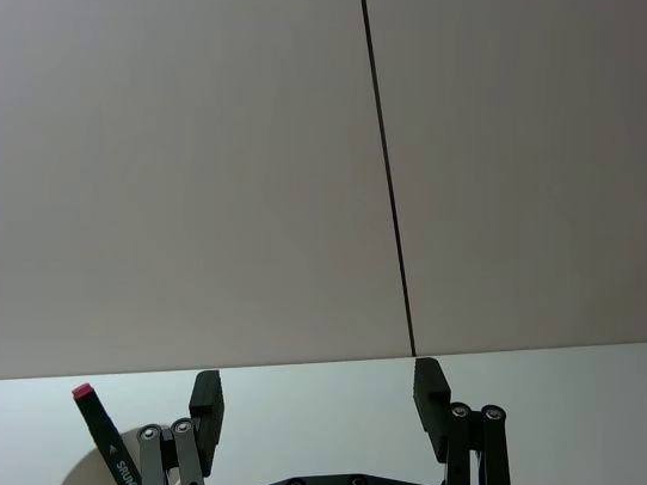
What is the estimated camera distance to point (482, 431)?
14.6 centimetres

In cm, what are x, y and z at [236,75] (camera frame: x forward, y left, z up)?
(46.2, 8.6, 16.5)

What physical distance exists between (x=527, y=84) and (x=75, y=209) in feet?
1.659

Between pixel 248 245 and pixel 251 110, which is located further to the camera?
pixel 248 245

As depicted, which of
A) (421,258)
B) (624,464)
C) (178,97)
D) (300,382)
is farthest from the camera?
(300,382)

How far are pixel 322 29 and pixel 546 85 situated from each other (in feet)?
0.686

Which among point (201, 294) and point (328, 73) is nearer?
point (328, 73)

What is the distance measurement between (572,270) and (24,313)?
68.5 cm

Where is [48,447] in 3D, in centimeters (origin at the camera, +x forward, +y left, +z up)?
(51.8, 31.2, -23.2)

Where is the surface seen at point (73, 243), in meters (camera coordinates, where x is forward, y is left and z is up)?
(0.568, 0.310, -0.001)

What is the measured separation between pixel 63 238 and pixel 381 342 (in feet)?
1.343

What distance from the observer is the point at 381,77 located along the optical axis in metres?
0.445

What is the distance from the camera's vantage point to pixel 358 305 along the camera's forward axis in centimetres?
54.8

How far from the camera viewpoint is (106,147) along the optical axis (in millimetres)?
511

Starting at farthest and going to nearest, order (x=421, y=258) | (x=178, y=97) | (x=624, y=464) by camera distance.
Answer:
(x=421, y=258), (x=178, y=97), (x=624, y=464)

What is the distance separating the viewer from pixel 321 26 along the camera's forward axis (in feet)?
1.423

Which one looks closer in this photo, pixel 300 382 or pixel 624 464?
pixel 624 464

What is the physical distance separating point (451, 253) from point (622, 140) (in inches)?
7.36

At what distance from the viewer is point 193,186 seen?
0.516 m

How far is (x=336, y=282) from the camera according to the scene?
54.0 centimetres

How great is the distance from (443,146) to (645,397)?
305mm

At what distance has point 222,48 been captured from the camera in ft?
1.487

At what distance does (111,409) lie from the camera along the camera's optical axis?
1.863 feet
